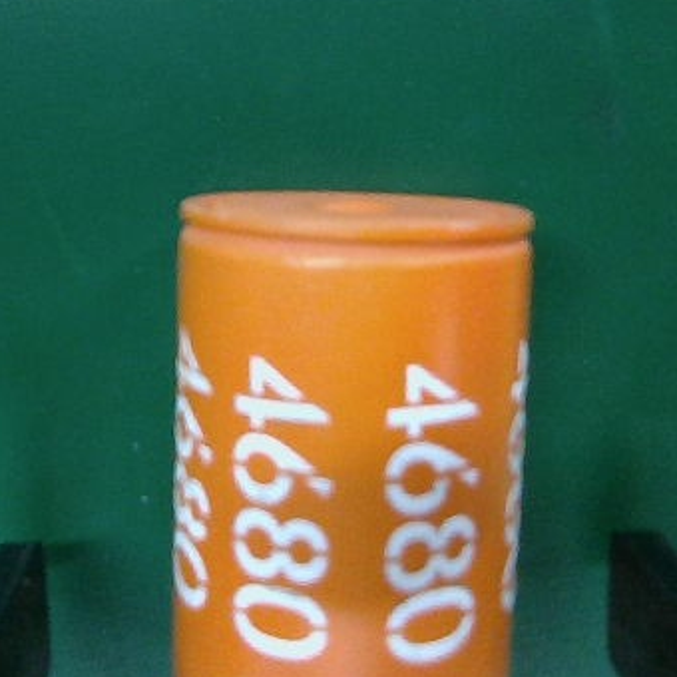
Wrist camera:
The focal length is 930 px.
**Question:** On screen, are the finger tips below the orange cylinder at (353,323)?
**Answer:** Yes.

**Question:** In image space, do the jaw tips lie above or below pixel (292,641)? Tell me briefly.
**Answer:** In the frame, the jaw tips are above pixel (292,641).

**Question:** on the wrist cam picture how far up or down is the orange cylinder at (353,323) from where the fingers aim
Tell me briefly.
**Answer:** Target offset 5.2 centimeters up.

